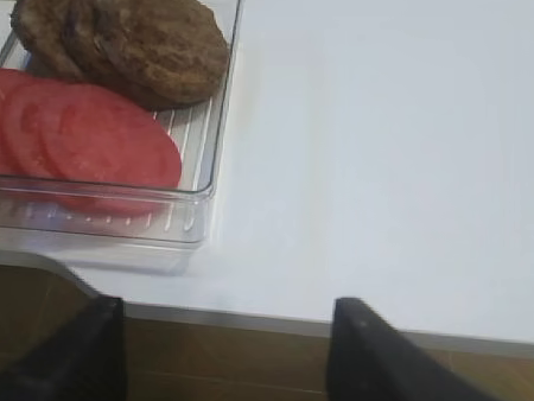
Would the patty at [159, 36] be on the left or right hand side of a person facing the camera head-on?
right
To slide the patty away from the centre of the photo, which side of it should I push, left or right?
right
